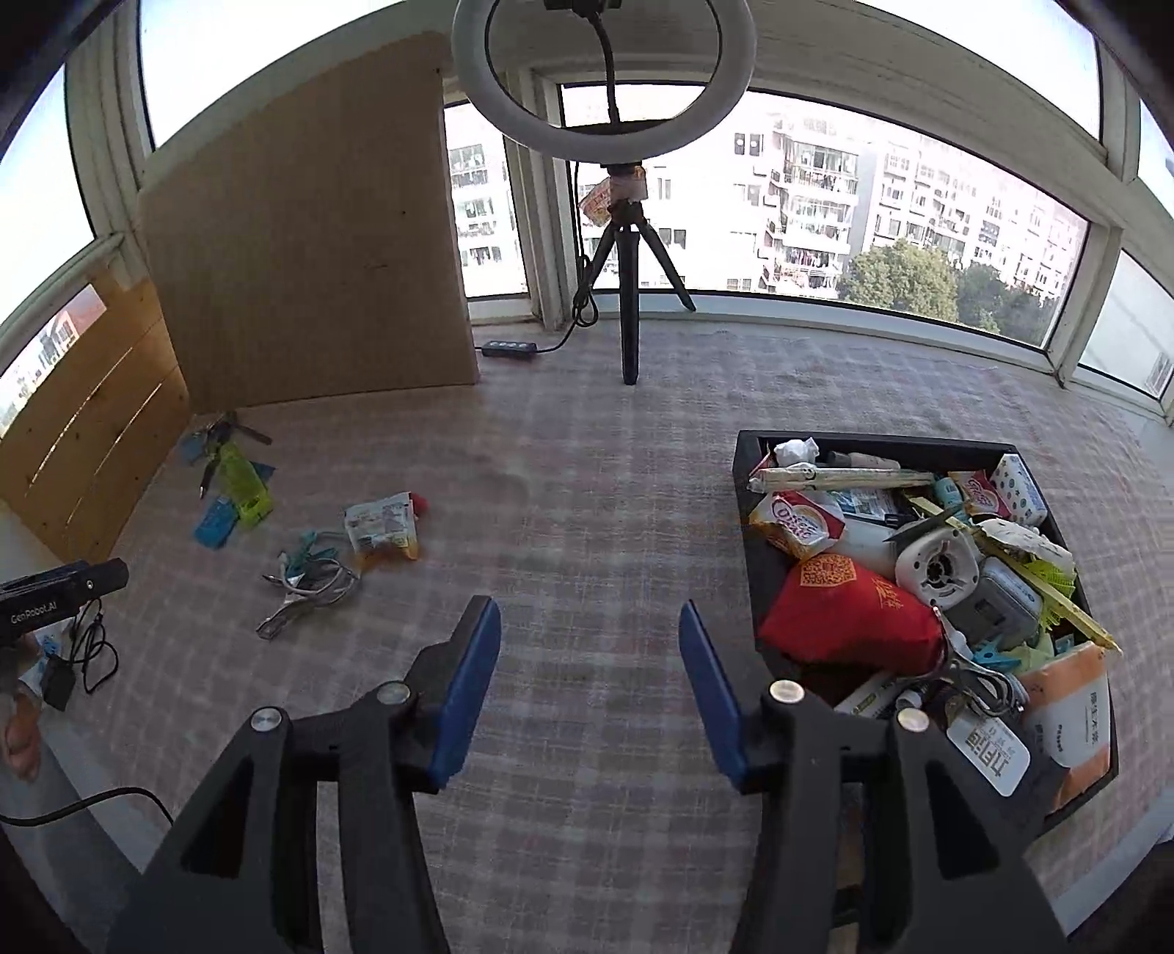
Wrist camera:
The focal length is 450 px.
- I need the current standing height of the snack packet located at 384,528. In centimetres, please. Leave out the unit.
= 2.7
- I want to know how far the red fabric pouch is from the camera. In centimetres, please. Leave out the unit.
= 22.1
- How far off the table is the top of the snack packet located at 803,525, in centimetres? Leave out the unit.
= 6.1
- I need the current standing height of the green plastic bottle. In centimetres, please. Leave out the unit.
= 2.6
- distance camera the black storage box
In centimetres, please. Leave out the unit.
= 26.1
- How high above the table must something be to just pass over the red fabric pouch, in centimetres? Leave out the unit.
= 8.0
